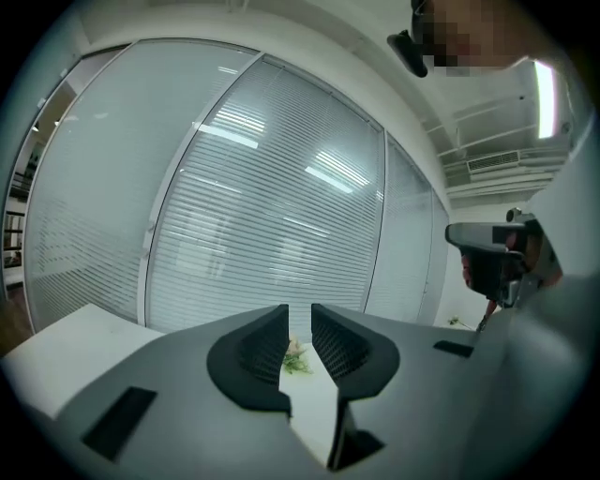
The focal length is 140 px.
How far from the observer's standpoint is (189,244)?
42.8 cm

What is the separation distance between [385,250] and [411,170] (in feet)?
3.289

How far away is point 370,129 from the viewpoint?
87.4cm

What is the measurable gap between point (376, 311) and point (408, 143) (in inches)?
65.60

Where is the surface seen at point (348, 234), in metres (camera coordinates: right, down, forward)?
(0.256, -0.024, 0.733)

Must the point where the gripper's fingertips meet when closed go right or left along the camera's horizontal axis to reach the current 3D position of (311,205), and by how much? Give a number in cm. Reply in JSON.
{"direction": "right", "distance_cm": 4.4}

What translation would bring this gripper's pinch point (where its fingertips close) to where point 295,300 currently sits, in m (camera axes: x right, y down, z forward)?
(-0.028, 0.220, 0.491)

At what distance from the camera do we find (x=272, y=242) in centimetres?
55.8

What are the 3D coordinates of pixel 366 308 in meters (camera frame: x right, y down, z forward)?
(0.413, 0.439, 0.791)

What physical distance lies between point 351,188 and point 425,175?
1.379 metres

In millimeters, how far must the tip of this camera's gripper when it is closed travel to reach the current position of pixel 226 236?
470

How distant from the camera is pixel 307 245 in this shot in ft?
2.057

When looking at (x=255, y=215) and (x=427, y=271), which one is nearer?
(x=255, y=215)

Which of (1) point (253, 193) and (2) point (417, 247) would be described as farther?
(2) point (417, 247)

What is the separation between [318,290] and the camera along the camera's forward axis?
65.2cm

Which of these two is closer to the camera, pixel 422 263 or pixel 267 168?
pixel 267 168

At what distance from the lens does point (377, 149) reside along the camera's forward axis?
35.04 inches

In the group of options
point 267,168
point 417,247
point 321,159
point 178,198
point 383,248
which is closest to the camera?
point 178,198

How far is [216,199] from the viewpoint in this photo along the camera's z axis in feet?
1.529

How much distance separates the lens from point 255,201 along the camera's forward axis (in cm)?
52.9

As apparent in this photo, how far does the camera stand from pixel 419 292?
3.873ft

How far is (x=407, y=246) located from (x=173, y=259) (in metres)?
1.488

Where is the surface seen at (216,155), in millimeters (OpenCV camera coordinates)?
(-328, -328, 456)

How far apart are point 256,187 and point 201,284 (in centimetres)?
42.7

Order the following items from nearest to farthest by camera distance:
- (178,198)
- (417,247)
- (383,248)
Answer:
(178,198)
(383,248)
(417,247)

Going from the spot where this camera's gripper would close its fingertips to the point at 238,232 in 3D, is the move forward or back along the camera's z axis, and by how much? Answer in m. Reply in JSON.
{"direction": "forward", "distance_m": 0.393}

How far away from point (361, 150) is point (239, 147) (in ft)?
2.468
